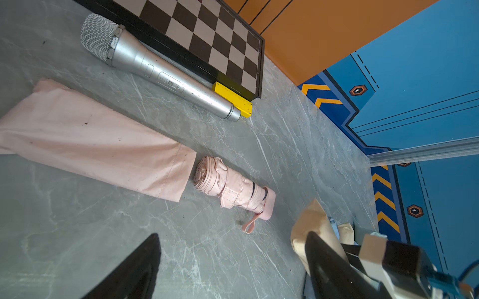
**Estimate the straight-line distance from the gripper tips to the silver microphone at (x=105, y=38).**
About 24.2 cm.

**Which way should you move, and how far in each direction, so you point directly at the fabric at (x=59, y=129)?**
Left: 17.6 cm; up: 2.7 cm.

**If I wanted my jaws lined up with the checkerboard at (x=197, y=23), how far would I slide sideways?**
Left: 6.3 cm.

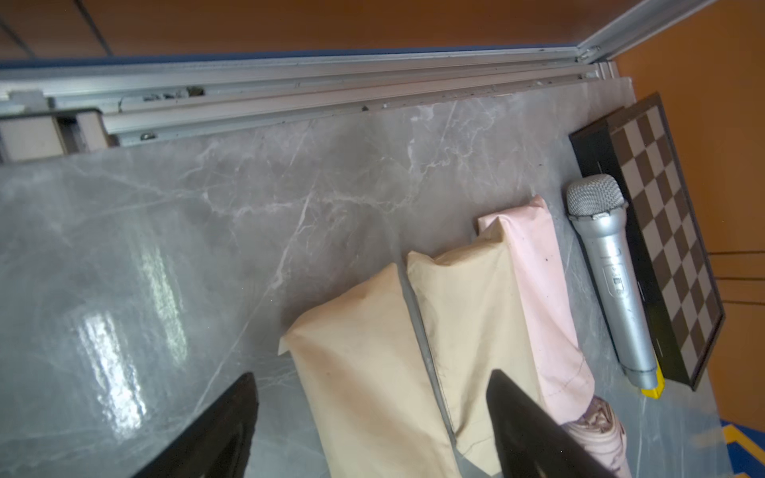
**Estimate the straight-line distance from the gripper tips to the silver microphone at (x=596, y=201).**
About 29.3 cm.

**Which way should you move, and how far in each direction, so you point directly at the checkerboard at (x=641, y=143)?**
Right: 32.3 cm; up: 3.4 cm.

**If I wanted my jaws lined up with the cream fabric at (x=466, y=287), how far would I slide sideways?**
Right: 6.3 cm.

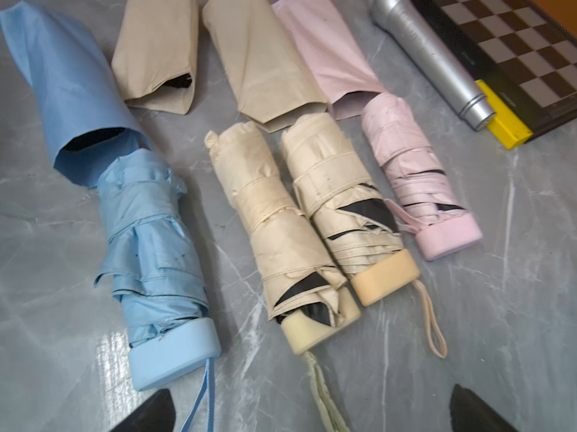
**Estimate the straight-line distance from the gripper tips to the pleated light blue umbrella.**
About 14.4 cm.

